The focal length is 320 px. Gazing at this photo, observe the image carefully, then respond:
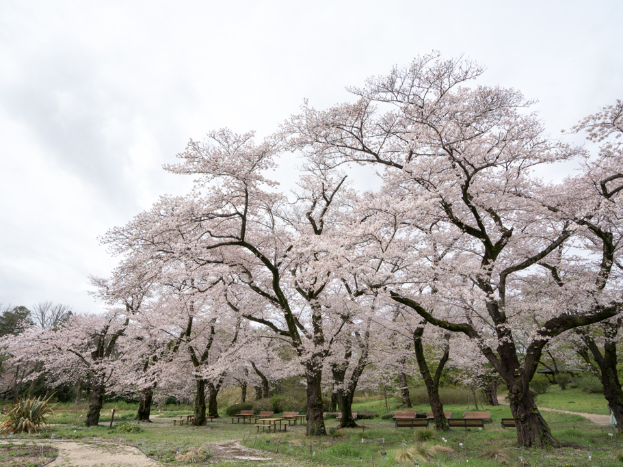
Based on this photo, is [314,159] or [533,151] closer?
[533,151]

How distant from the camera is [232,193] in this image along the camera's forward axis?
34.0 feet

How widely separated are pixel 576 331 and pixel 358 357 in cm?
797

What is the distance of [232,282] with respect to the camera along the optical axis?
12.8 meters

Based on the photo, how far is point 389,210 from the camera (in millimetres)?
8833

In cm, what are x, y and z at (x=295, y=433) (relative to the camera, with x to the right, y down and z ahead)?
(-59, 736, 1189)

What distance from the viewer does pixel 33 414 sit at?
411 inches

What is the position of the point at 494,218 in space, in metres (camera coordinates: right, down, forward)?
(5.83, -0.48, 10.43)

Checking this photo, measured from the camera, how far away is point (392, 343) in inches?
617

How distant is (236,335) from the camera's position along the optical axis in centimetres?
1593

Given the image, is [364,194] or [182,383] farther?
[182,383]

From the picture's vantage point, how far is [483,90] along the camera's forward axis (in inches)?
344

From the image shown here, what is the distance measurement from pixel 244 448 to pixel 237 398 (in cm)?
2740

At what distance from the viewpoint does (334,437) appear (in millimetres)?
10554

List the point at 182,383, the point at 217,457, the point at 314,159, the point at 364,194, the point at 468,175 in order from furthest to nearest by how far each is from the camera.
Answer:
1. the point at 182,383
2. the point at 364,194
3. the point at 314,159
4. the point at 468,175
5. the point at 217,457

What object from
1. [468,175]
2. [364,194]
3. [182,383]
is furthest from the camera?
[182,383]

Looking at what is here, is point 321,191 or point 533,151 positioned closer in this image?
point 533,151

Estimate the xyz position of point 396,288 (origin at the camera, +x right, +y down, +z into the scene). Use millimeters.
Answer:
(2367, 1532, 9119)

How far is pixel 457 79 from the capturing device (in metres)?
8.56

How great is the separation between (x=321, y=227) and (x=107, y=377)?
1174 centimetres

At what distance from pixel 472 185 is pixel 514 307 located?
3872mm

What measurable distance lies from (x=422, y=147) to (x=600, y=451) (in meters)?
9.00

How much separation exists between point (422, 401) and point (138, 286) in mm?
24233
